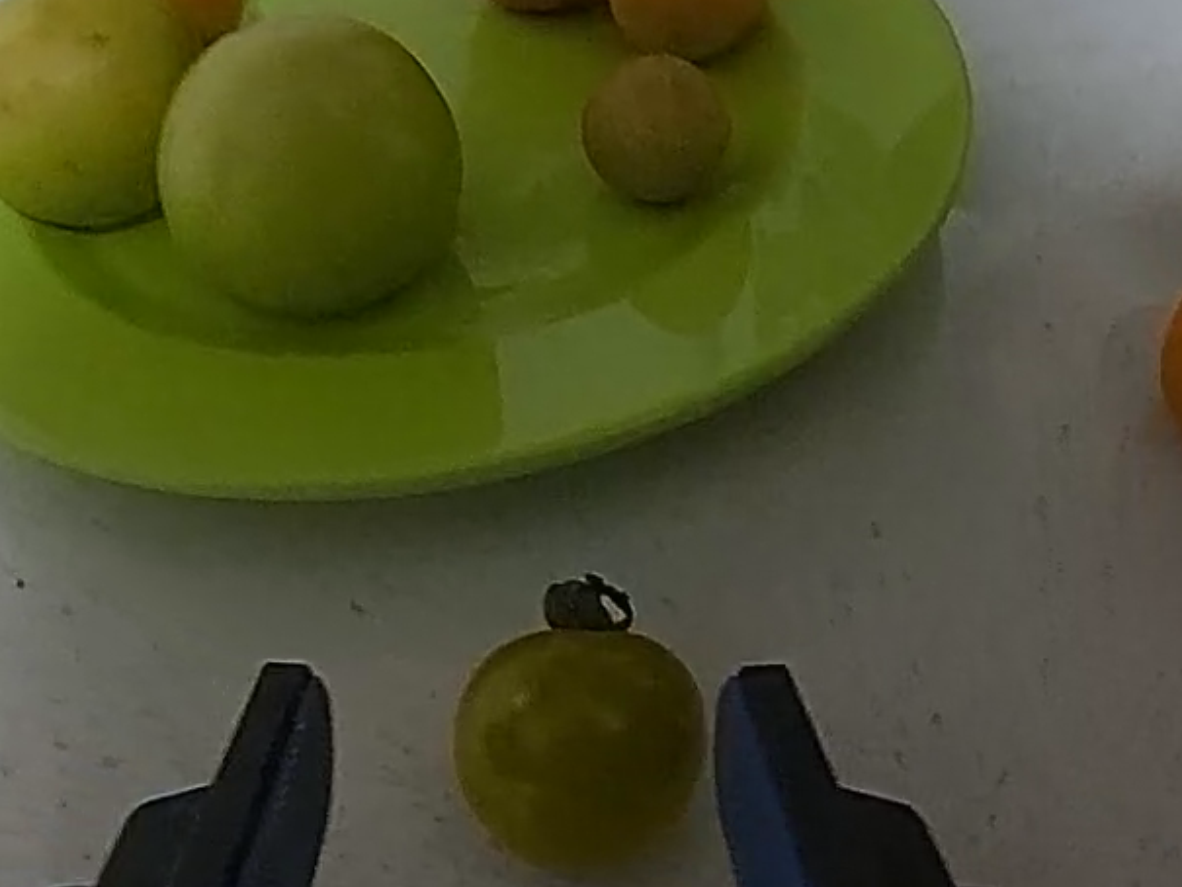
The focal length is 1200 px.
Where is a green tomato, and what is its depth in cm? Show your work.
Location: (577, 743)
Opposite edges: (492, 837), (664, 647)
Size in pixels = √((664 - 492)² + (837 - 647)²) = 256 px
Physical size ≈ 2.9 cm
Distance from the camera = focal length × physical size / size in pixels = 1200 × 2.9 / 256 = 13.6 cm
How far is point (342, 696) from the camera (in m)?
0.156
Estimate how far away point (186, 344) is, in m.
0.188
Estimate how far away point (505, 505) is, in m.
0.177
